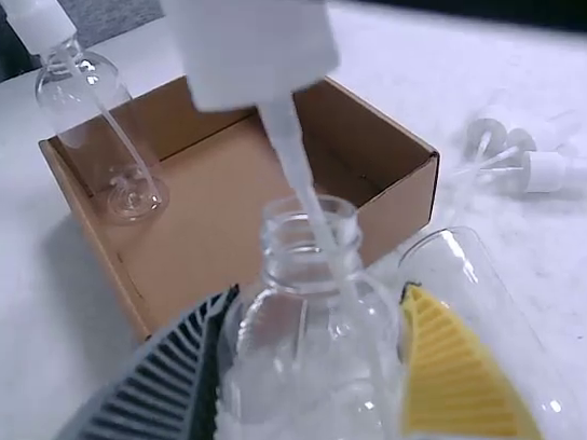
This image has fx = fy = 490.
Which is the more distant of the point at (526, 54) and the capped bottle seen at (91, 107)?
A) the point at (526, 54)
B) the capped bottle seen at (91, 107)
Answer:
A
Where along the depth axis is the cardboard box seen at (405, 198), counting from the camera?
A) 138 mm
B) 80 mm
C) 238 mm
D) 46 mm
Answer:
C
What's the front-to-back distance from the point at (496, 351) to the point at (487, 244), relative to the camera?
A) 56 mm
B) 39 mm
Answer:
B
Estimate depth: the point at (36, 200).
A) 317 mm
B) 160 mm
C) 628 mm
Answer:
A
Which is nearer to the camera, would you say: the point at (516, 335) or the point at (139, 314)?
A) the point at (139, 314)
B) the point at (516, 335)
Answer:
A
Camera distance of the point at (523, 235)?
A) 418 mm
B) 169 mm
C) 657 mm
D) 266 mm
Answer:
D
